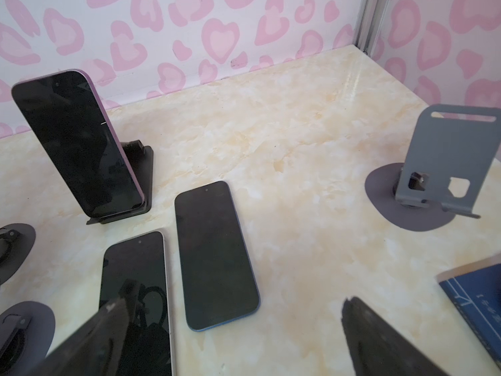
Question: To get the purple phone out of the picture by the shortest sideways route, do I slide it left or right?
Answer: Left

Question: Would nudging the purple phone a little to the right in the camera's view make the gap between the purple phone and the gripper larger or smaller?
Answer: Smaller

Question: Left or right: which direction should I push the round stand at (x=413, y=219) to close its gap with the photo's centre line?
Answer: Left

